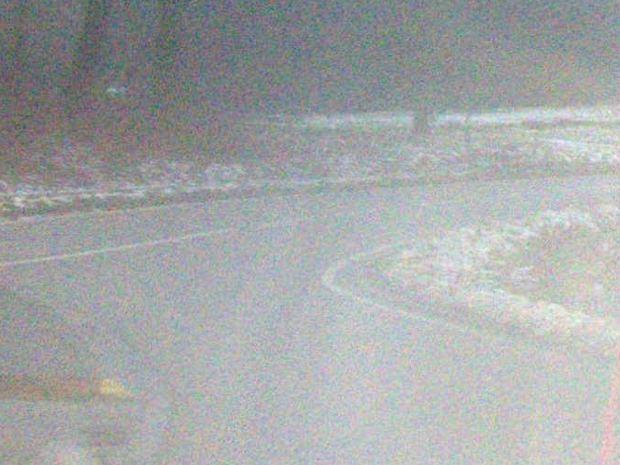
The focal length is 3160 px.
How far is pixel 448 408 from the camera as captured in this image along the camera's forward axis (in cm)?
1946

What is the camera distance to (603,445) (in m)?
16.6

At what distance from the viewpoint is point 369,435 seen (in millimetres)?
16450

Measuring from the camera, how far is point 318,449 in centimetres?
1554

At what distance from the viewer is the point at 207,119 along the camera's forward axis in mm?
79630

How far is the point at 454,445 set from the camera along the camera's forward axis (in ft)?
53.1

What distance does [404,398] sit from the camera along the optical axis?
19.6 m

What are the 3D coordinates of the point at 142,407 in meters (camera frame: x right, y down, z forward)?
(-0.95, 0.99, 18.15)

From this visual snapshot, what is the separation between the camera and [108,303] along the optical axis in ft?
93.3

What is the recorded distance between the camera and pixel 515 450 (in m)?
16.0
